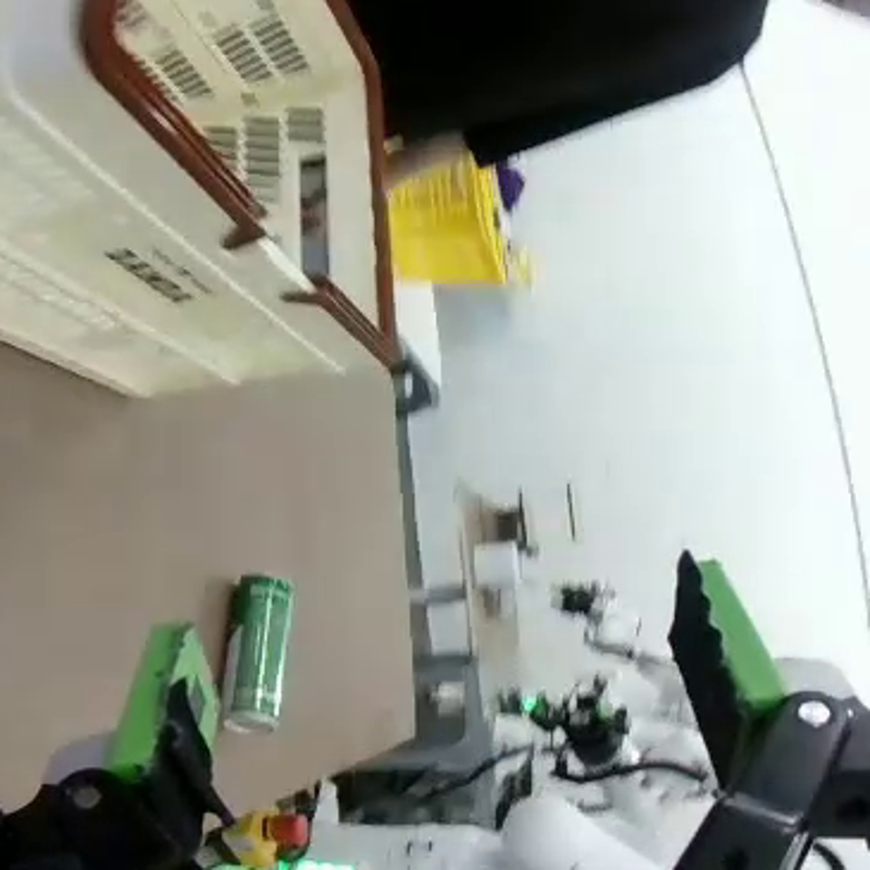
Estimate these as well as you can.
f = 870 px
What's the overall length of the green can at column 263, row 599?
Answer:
5.3 inches.
